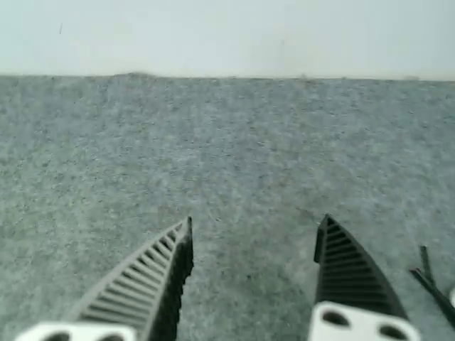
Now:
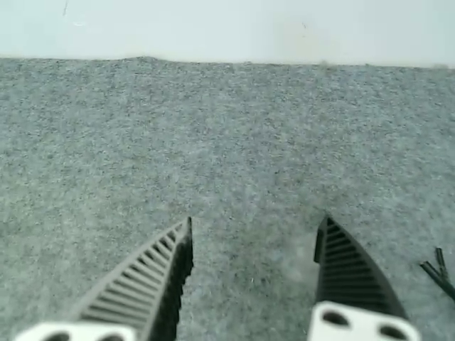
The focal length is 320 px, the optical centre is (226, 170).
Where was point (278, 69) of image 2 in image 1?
[261, 83]
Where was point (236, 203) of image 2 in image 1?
[222, 205]
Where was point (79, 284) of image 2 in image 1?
[71, 283]
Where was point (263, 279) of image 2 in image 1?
[249, 276]
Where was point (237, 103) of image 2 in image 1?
[222, 114]
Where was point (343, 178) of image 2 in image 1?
[323, 181]
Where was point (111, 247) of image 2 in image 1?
[102, 248]
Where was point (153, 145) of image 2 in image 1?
[143, 153]
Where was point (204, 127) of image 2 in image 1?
[192, 136]
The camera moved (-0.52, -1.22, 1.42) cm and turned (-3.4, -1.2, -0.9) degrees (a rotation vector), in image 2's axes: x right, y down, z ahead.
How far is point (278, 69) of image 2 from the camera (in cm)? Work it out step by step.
In image 1: (261, 83)
Lens distortion: small
Without the rotation = (261, 83) rotated by (3.4, 1.2, 0.9) degrees = (270, 63)
Shift in x = 270 − 278 = -8 px, too small to triangulate
Estimated depth ≈ 33.4 cm
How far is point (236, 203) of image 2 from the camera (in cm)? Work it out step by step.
In image 1: (222, 205)
Lens distortion: small
Without the rotation = (222, 205) rotated by (3.4, 1.2, 0.9) degrees = (228, 186)
Shift in y = 186 − 203 = -17 px
Pixels from centre = 186 − 170 = 16 px
Depth = (focal length × move down − pixels from centre × move ahead) / shift = (320 × (-1.22) − 16 × 1.42) / (-17) = (-390.4 − 22.72) / (-17) = -413.12 / (-17) = 24.3 cm
